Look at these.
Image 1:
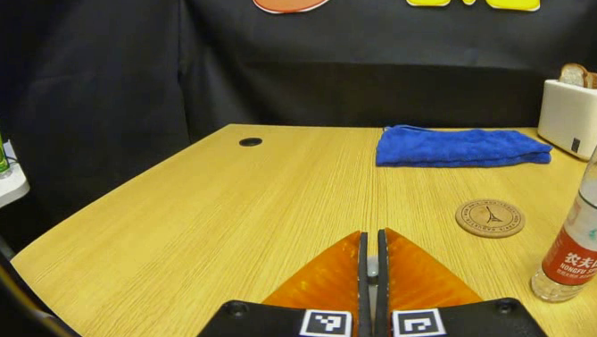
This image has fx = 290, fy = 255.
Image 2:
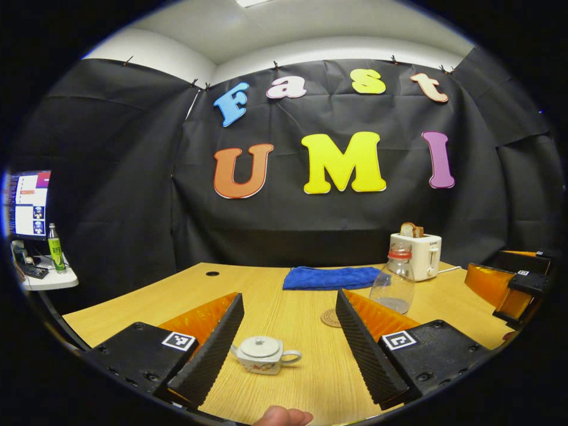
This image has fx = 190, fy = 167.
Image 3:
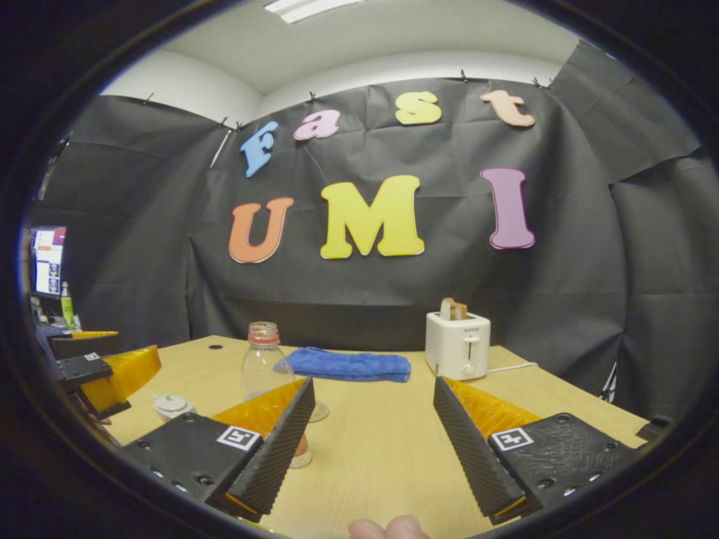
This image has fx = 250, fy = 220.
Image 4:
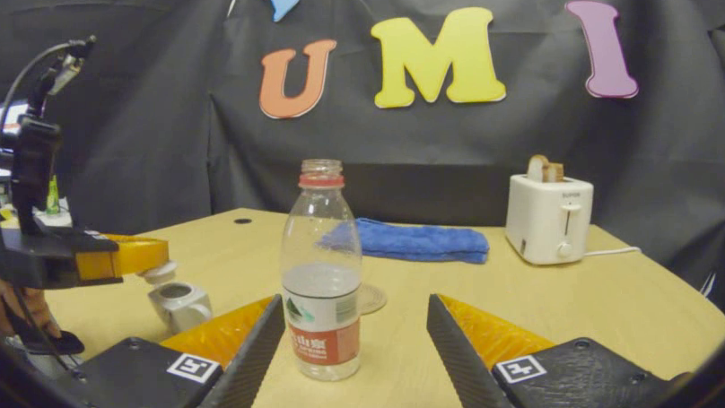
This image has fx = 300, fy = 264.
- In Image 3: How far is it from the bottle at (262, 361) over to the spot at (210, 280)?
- Roughly 102.7 centimetres in a straight line.
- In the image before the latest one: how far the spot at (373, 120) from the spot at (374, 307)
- I get 92.5 centimetres.
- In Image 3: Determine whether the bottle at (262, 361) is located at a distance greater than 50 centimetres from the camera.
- Nope.
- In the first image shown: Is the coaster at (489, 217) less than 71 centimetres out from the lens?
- Yep.
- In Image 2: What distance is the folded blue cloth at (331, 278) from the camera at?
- 55.9 centimetres, roughly.
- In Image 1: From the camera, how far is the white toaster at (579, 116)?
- About 33.3 centimetres.
